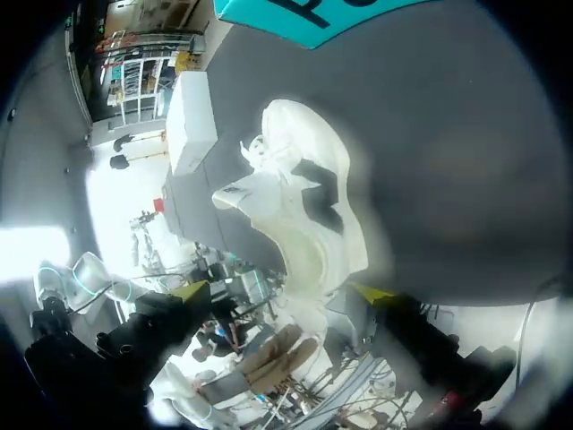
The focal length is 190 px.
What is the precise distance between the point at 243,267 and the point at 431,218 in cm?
215.2

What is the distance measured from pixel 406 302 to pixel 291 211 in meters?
0.15

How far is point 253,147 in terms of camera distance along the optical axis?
26.2 centimetres

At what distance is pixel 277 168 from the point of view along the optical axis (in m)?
0.22

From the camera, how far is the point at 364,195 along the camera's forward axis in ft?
0.76

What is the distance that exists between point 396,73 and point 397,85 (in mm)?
16

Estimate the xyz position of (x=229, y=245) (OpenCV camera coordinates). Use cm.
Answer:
(-18.5, 10.1, 67.0)

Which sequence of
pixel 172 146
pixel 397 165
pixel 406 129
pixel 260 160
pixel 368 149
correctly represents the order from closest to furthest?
pixel 406 129, pixel 397 165, pixel 368 149, pixel 260 160, pixel 172 146

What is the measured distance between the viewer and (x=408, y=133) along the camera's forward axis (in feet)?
0.53

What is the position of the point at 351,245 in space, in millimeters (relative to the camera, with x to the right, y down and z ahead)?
(94, 37, 236)

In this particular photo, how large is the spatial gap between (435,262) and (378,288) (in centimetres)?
10.3

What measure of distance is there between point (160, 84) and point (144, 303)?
460.3 cm

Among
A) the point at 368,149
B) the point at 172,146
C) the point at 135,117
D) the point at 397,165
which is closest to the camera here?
the point at 397,165

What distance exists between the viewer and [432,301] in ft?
0.57

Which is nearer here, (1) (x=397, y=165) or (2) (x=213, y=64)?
(1) (x=397, y=165)

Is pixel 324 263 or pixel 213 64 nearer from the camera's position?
pixel 324 263

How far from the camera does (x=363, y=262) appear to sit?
0.25 metres

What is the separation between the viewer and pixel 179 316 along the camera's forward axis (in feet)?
0.23

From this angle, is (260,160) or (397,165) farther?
(260,160)

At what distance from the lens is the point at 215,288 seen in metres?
2.10

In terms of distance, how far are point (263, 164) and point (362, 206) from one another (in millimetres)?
143

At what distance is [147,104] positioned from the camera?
3314mm

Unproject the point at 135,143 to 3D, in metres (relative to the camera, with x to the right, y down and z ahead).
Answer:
(-3.667, -1.862, 3.482)
